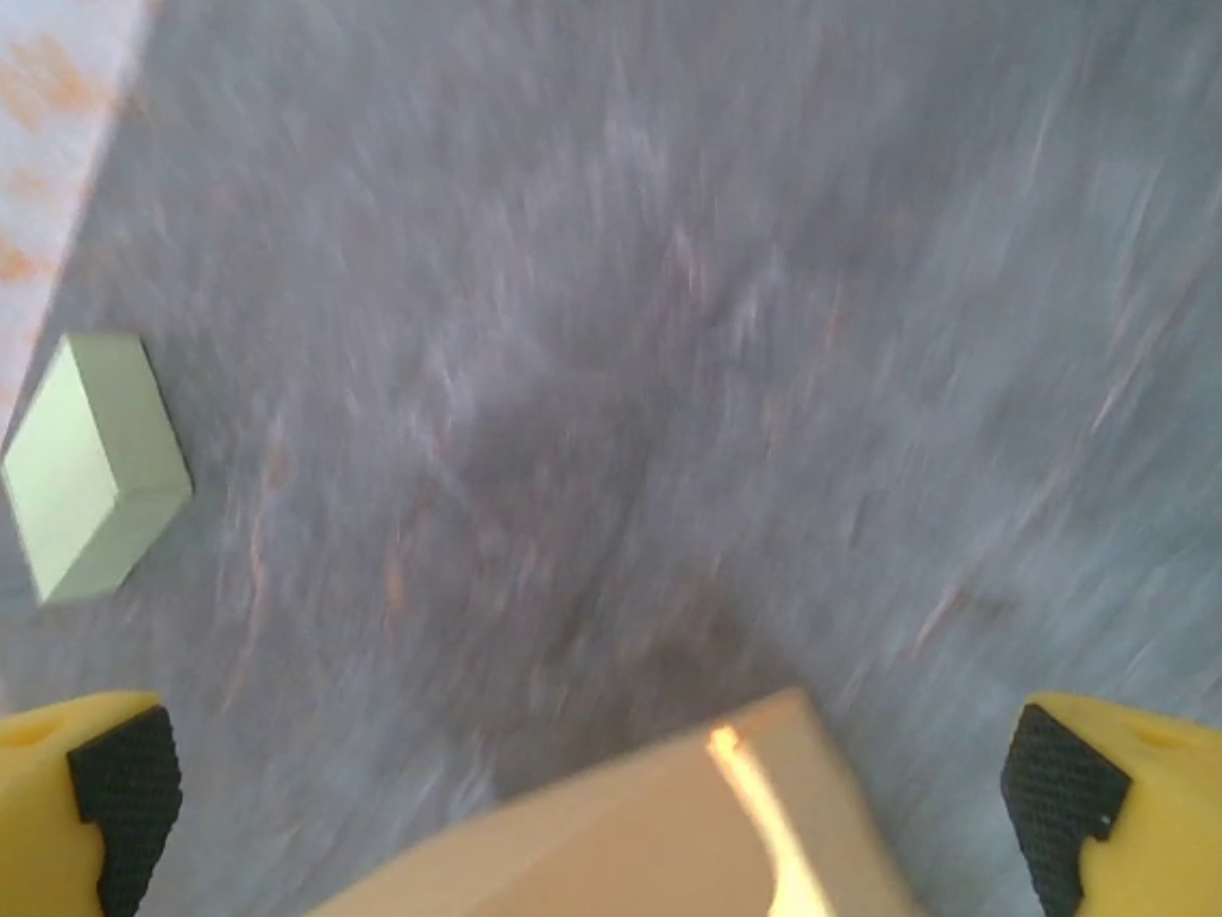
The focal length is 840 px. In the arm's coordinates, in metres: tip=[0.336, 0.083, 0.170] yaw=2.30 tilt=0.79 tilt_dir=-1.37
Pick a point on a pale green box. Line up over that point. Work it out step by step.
Pale green box: at (95, 469)
Spot straight below the gripper: (988, 516)
Error right in the picture ≈ -0.433 m
Error up in the picture ≈ -0.026 m (measured parallel to the ground, though from here the point appears above the landing spot)
Picture right, in the arm's axes = (cos(yaw), sin(yaw)) = (cos(2.30), sin(2.30)) = (-0.666, 0.746)
Picture up, in the arm's axes = (-sin(yaw), cos(yaw)) = (-0.746, -0.666)
Move = error right * picture right + error up * picture up = -0.433 * (-0.666, 0.746) + (-0.026) * (-0.746, -0.666) = (0.308, -0.306) m
Target = tip + move = (0.336, 0.083) + (0.308, -0.306) = (0.644, -0.223) m
Distance to move = sqrt(0.308^2 + (-0.306)^2) = 0.434 m
Lined up to begin with (within 0.02 m)? 0.434 >= 0.02, so no
